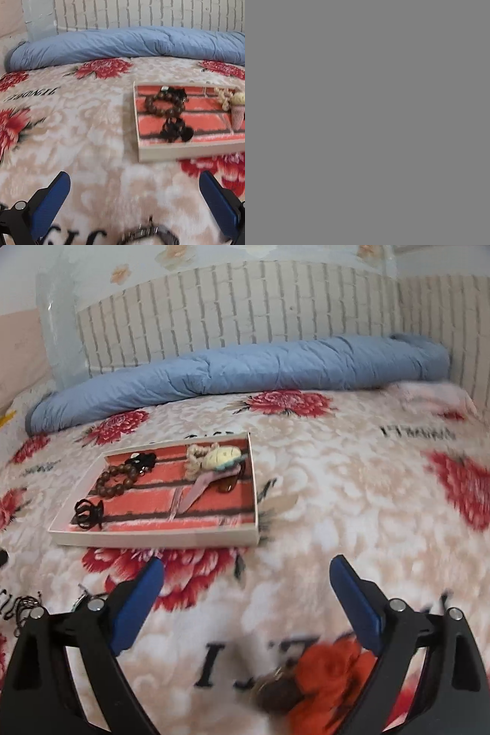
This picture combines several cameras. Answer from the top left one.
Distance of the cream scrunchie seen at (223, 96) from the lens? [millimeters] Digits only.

343

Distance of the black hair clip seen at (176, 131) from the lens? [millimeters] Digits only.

254

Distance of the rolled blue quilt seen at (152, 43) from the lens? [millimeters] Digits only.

706

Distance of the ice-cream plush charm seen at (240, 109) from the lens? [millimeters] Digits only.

297

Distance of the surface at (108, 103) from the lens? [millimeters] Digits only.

391

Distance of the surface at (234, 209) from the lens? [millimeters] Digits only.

56

